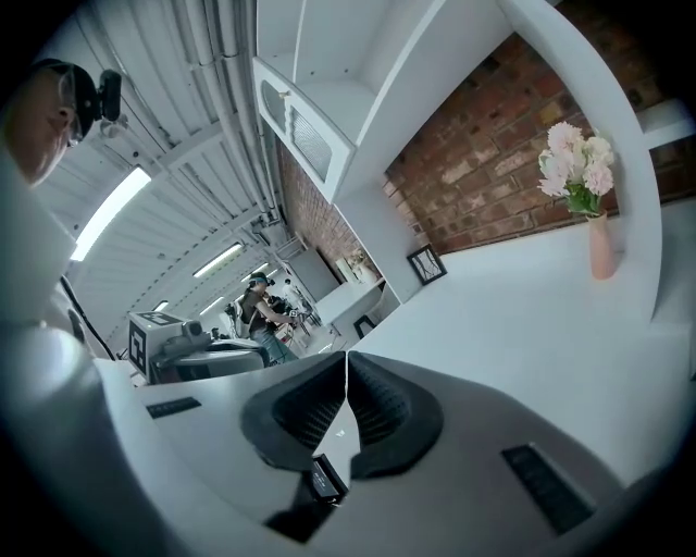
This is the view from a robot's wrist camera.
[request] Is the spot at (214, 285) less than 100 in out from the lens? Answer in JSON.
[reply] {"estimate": false}
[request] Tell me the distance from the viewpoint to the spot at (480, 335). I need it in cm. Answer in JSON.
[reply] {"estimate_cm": 30}
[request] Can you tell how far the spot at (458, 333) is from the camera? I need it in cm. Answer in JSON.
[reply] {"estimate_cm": 35}
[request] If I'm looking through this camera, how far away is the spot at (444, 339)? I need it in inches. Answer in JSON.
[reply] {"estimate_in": 14}
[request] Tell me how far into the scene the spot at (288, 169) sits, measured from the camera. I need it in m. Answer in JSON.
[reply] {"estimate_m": 1.64}
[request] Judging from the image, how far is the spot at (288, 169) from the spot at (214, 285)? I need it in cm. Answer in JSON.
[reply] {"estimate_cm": 393}
